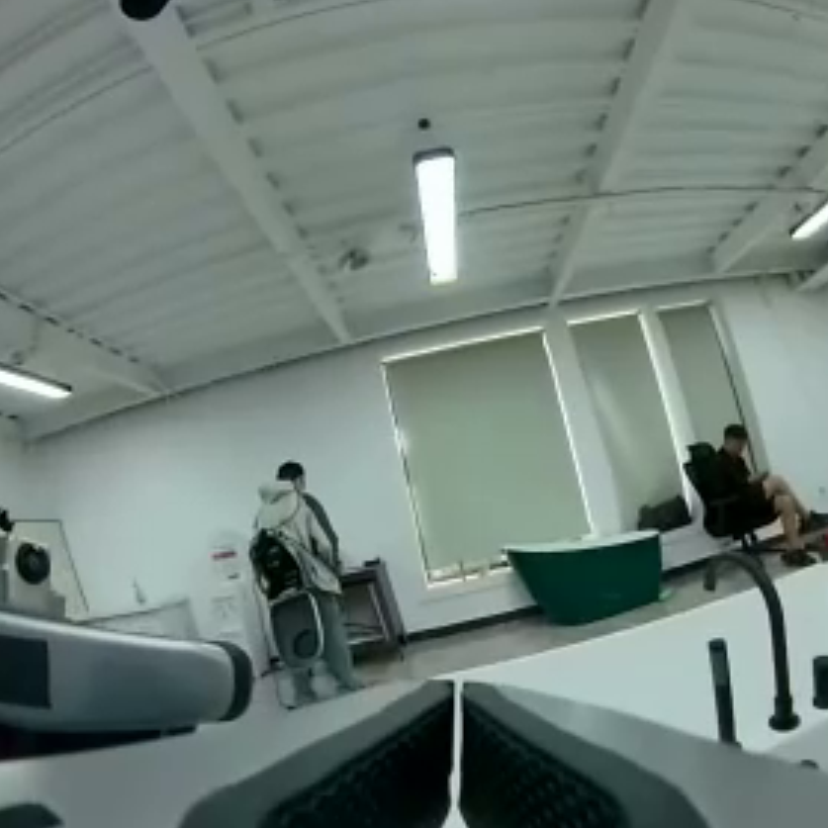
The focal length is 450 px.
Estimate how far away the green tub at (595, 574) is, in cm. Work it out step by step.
Physical size ≈ 112.9 cm
Edges: (524, 586), (660, 572)
Size in pixels = √((660 - 524)² + (586 - 572)²) = 137 px
Depth = focal length · physical size / size in pixels = 450 · 112.9 / 137 = 370.8 cm
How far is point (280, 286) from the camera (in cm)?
326.8
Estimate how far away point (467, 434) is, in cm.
429.3
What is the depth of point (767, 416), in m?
4.187
